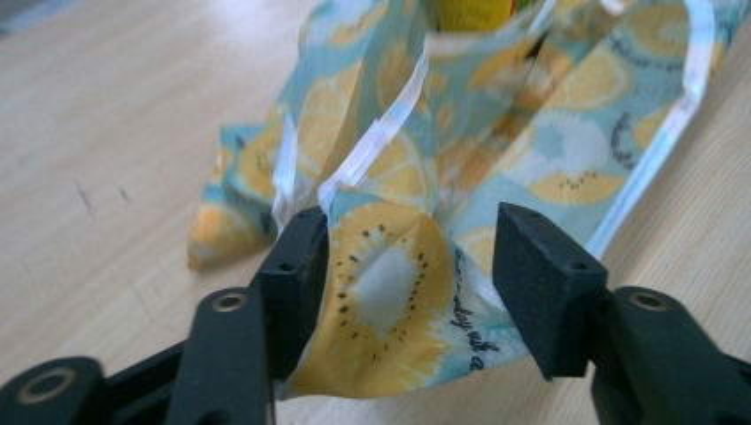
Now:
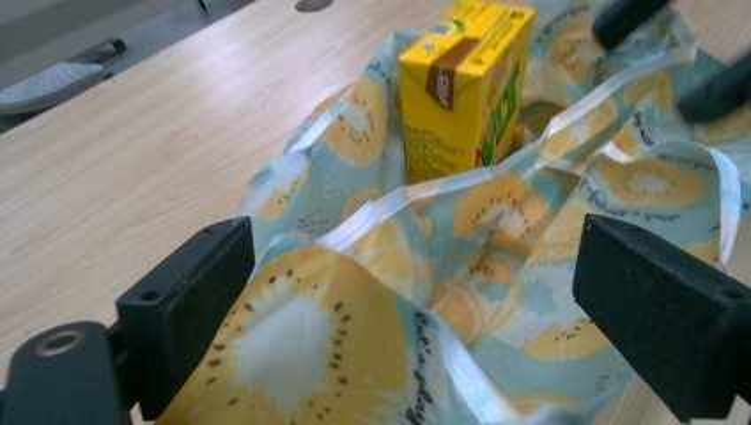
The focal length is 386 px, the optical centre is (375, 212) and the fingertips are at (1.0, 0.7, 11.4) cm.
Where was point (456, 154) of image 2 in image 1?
[491, 3]
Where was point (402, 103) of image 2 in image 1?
out of view
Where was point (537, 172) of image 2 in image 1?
[564, 30]
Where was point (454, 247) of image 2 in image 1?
[480, 108]
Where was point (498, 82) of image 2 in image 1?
out of view
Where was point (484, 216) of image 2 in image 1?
[510, 78]
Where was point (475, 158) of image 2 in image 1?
[511, 4]
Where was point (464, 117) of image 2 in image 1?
out of view
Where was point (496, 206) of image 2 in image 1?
[522, 67]
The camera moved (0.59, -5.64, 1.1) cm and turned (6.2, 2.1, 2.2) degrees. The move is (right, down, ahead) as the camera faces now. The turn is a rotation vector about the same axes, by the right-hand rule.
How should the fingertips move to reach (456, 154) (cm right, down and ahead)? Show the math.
Match in image 1: (491, 3)
Lens distortion: small
Corrected for the turn = (491, 3) rotated by (-6.2, -2.1, -2.2) degrees = (464, 52)
Disparity in y = 52 - 154 = -102 px
Pixels from centre = 52 - 212 = -160 px
Depth = (focal length · move down - pixels from centre · move ahead) / disparity = (386 · (-5.64) - (-160) · 1.1) / (-102) = (-2177.04 - (-176)) / (-102) = -2001.04 / (-102) = 19.6 cm
Right of the camera = (x - centre x) · depth / focal length = (456 - 375) · 19.6 / 386 = 4.1 cm
Down from the camera = (y - centre y) · depth / focal length = (154 - 212) · 19.6 / 386 = -2.9 cm
Offset = (right, down, depth) - fingertips = (4.1, -2.9, 19.6) - (1.0, 0.7, 11.4) = (3.1, -3.6, 8.2) cm
Between the fingers? no
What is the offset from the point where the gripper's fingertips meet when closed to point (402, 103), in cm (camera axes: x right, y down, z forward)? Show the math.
Match in image 1: out of view, so can't triangulate
Depth ≈ 18.8 cm
Right of the camera = (x - centre x) · depth / focal length = (402 - 375) · 18.8 / 386 = 1.3 cm
Down from the camera = (y - centre y) · depth / focal length = (103 - 212) · 18.8 / 386 = -5.3 cm
Offset = (right, down, depth) - fingertips = (1.3, -5.3, 18.8) - (1.0, 0.7, 11.4) = (0.3, -6.0, 7.4) cm
Between the fingers? no
